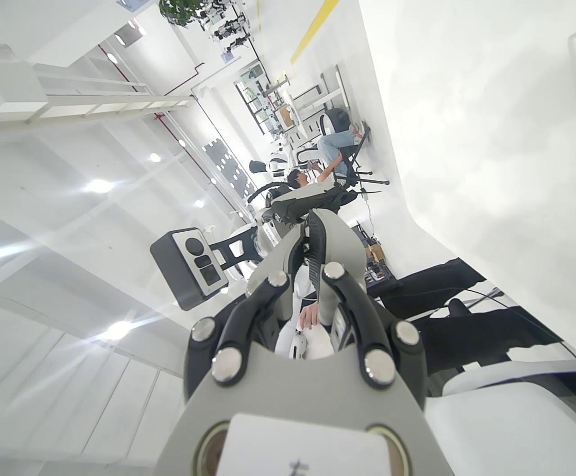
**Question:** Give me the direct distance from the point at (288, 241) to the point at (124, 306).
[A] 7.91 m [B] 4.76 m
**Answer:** B

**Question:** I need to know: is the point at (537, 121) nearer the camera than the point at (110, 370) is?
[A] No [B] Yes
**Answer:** B

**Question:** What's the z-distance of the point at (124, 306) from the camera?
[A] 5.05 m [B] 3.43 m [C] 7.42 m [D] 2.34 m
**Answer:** B

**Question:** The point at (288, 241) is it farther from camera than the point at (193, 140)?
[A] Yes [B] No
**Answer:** B

